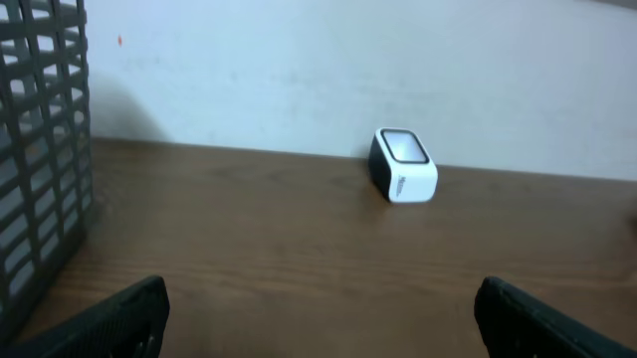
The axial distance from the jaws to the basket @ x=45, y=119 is 0.170 m.
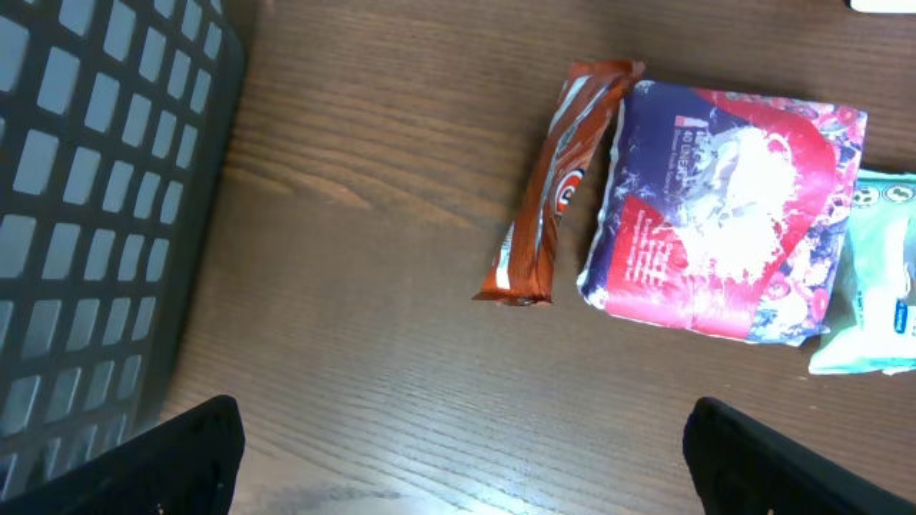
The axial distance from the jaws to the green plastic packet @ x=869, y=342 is 0.131 m.
